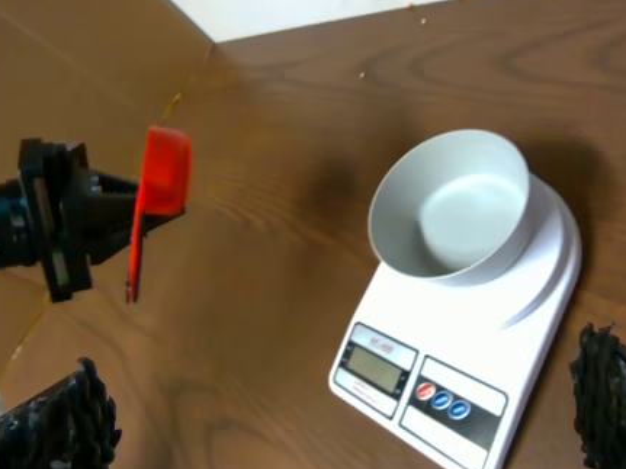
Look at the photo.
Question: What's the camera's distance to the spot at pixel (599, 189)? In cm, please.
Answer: 34.3 cm

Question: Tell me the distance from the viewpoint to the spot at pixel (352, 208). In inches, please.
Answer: 19.8 in

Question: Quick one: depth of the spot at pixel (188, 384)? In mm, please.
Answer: 543 mm

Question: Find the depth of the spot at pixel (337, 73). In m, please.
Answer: 0.648 m

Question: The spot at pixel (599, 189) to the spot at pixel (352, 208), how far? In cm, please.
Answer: 23.5 cm

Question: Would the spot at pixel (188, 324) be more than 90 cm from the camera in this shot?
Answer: no

